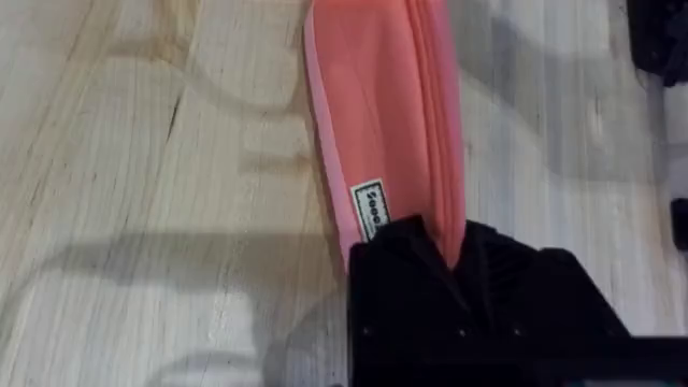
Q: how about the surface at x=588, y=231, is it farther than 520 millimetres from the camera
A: no
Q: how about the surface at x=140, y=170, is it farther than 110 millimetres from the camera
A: yes
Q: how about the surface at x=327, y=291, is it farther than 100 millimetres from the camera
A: yes
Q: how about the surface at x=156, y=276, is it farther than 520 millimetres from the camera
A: no
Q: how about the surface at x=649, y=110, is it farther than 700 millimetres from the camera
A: no
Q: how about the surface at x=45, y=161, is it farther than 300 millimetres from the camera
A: no
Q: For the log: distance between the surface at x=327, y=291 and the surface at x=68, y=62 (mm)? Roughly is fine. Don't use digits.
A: two hundred twelve millimetres
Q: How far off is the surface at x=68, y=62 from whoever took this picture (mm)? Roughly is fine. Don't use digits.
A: two hundred thirty-eight millimetres
